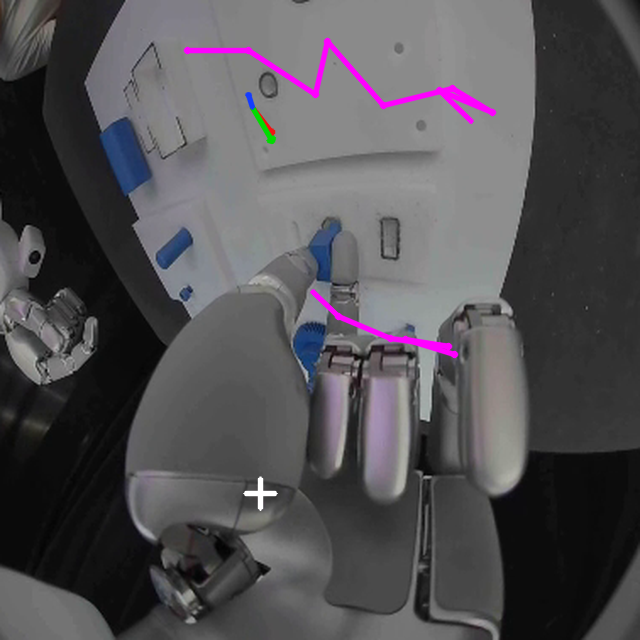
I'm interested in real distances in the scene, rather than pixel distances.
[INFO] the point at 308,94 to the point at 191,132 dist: 8.9 cm
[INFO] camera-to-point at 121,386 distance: 74.3 cm
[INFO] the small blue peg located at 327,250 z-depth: 12.6 cm
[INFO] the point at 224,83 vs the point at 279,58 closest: the point at 279,58
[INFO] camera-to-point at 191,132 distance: 12.4 cm
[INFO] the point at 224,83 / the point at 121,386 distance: 107.5 cm
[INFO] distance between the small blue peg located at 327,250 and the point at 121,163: 21.0 cm
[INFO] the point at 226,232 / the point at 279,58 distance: 12.6 cm
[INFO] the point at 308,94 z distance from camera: 9.6 cm
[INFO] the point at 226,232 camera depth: 18.6 cm
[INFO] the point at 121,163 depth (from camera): 14.6 cm
